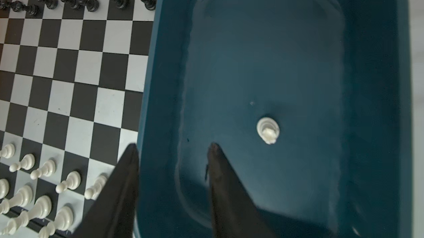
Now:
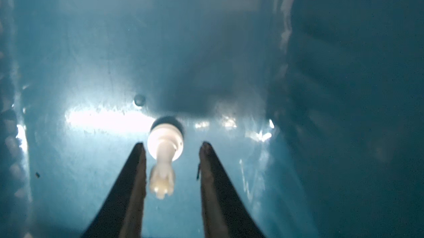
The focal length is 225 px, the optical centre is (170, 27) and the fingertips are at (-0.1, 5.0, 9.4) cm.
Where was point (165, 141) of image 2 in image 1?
[268, 123]
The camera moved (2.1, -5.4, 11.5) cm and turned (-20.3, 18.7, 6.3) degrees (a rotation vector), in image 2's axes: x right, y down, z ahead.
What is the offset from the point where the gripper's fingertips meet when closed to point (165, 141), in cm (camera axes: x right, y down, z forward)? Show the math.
Match in image 1: (268, 123)
Lens distortion: small
Corrected for the turn = (268, 123) rotated by (20.3, -18.7, -6.3) degrees = (189, 28)
Disparity in y = 28 − 141 = -113 px
Pixels from centre = 28 − 27 = 1 px
Depth = (focal length × move down − pixels from centre × move ahead) ÷ disparity = (225 × (-5.4) − 1 × 11.5) ÷ (-113) = (-1215 − 11.5) ÷ (-113) = -1226.5 ÷ (-113) = 10.9 cm
Right of the camera ≈ -0.3 cm
Down from the camera ≈ 5.2 cm
From the fingertips = (right, down, depth) − fingertips = (-0.3, 5.2, 10.9) − (-0.1, 5.0, 9.4) = (-0.2, 0.2, 1.5) cm
Would the fingertips close on that exact spot? maybe
